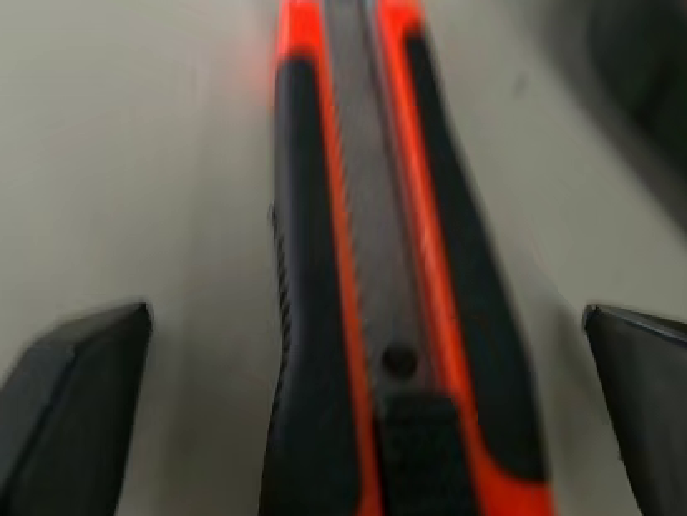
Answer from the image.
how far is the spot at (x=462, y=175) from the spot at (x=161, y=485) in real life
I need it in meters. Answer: Around 0.064 meters.
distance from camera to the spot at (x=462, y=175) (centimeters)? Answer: Around 10.3 centimeters.
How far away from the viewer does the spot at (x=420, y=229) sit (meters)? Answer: Around 0.097 meters.
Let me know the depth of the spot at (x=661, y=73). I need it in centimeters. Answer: Around 11.5 centimeters.
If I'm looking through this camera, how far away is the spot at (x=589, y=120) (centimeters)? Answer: Around 13.2 centimeters.
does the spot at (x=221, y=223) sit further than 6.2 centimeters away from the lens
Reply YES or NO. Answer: YES.
